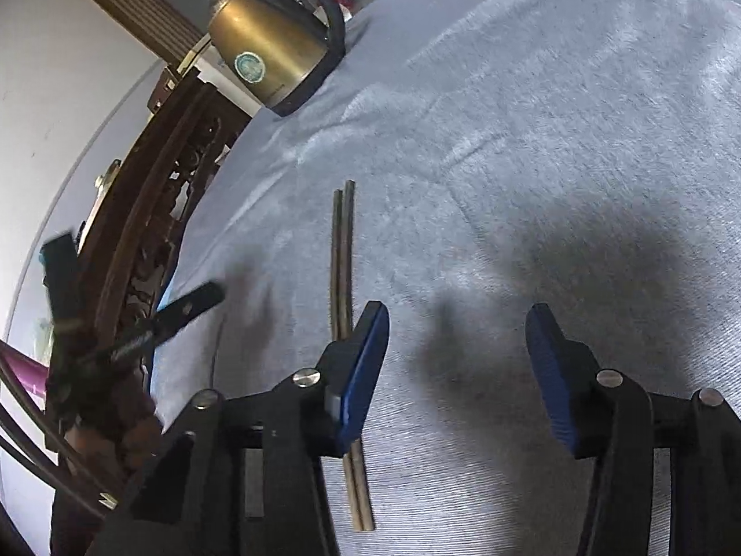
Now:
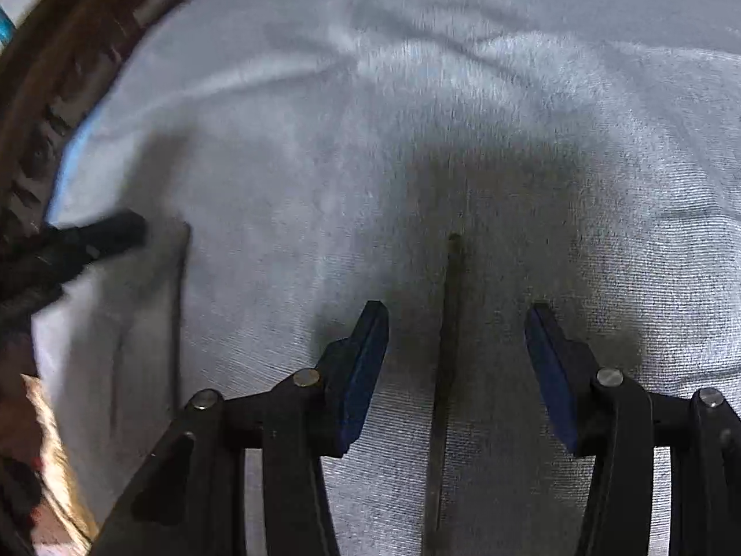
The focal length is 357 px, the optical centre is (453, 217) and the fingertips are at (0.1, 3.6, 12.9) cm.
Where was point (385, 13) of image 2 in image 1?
[304, 131]
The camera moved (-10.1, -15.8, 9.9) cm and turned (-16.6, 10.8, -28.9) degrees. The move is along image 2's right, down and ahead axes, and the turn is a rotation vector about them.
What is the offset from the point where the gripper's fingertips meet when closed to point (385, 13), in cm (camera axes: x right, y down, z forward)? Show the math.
Match in image 1: (304, 131)
Lens distortion: large, but it has little effect on this depth
Without the rotation = (304, 131) rotated by (16.6, -10.8, 28.9) degrees = (296, -104)
Disparity in y = -104 - 13 = -117 px
Pixels from centre = -104 - 217 = -321 px
Depth = (focal length * move down - pixels from centre * move ahead) / disparity = (357 * (-15.8) - (-321) * 9.9) / (-117) = (-5640.6 - (-3177.9)) / (-117) = -2462.7 / (-117) = 21.0 cm
Right of the camera ~ -4.6 cm
Down from the camera ~ -13.8 cm
Offset = (right, down, depth) - fingertips = (-4.6, -13.8, 21.0) - (0.1, 3.6, 12.9) = (-4.7, -17.4, 8.1) cm
Between the fingers? no
